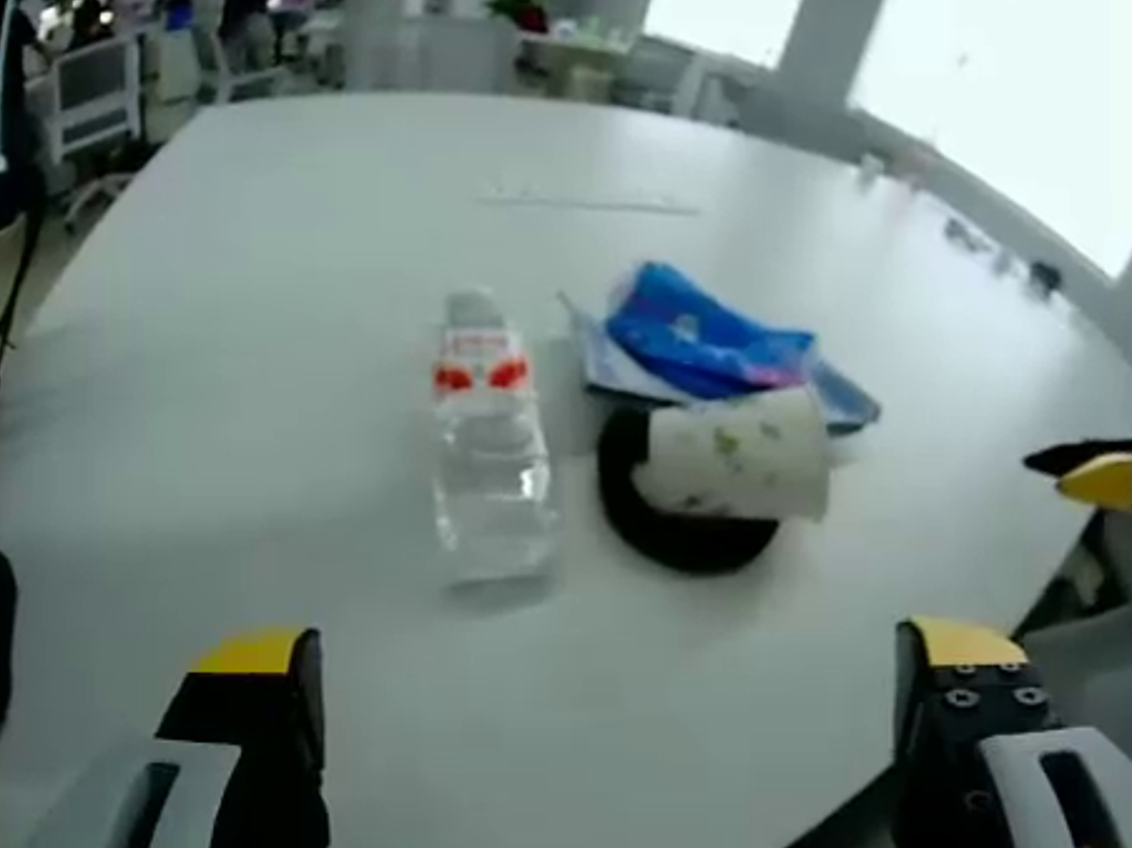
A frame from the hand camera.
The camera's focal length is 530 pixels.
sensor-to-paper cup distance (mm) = 228
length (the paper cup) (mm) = 82
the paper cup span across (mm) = 52
